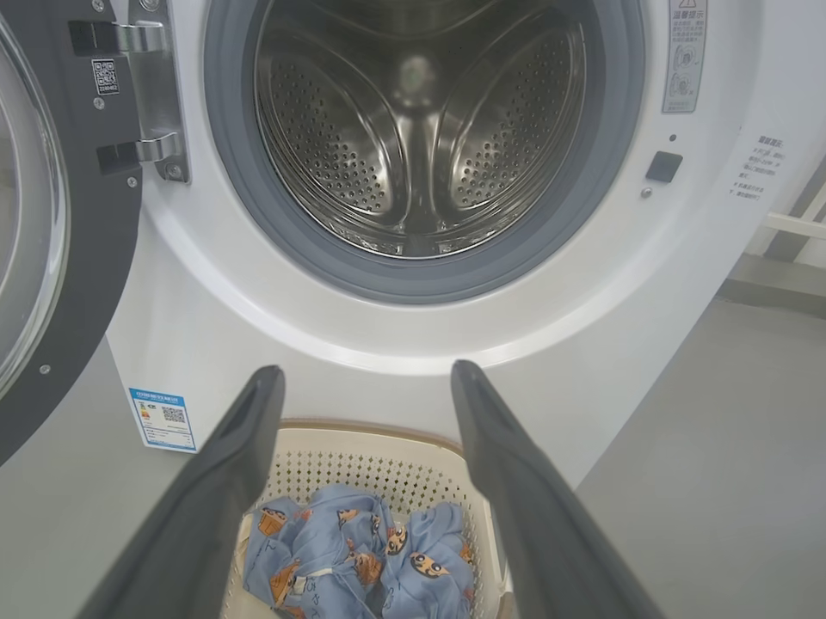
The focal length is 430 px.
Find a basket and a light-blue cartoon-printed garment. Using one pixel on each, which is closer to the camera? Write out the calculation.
Basket: pixel (408, 469), depth ≈ 49.6 cm
Light-blue cartoon-printed garment: pixel (427, 577), depth ≈ 36.8 cm
Depths: 36.8 < 49.6
Closer to the camera: light-blue cartoon-printed garment
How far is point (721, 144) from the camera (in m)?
0.299
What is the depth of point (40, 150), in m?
0.223
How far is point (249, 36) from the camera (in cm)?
29.0
